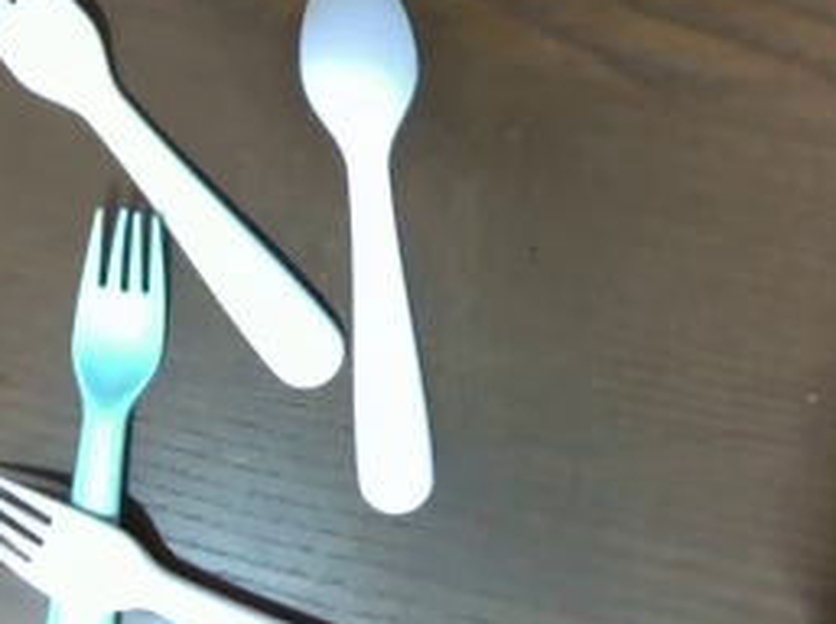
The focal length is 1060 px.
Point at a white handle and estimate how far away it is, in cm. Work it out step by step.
Position in the image: (287, 323)
Endpoints: (113, 102), (329, 379)
Size in pixels = sqrt((329 - 113)**2 + (379 - 102)**2) = 351 px
Actual size ~ 10.2 cm
Depth = focal length * actual size / size in pixels = 1060 * 10.2 / 351 = 30.8 cm
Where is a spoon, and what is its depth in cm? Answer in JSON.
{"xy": [359, 56], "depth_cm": 30.4}
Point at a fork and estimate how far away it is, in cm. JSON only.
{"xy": [40, 30], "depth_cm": 30.0}
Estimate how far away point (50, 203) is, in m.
0.308
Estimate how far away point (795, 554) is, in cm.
31.9
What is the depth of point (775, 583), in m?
0.319
